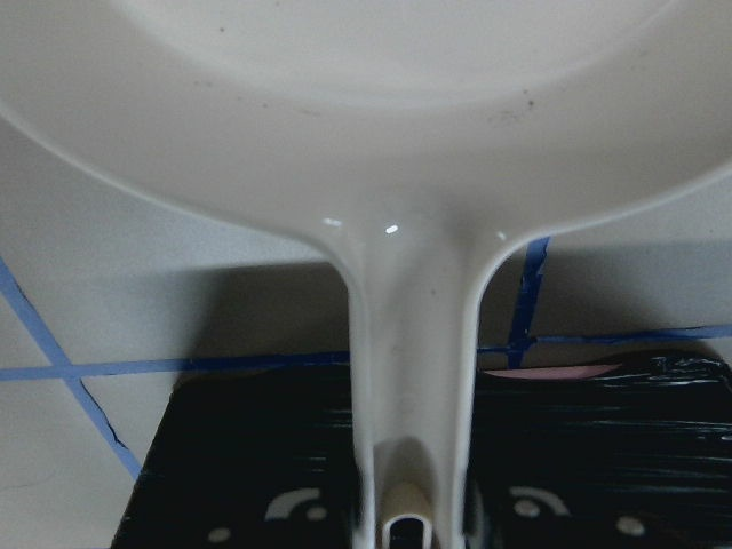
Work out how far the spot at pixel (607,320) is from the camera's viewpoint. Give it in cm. I'd estimate 26.5 cm.
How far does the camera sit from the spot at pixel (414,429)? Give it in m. It's about 0.156 m away.
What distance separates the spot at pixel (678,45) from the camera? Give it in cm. Approximately 15.6 cm.
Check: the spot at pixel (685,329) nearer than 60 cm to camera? yes
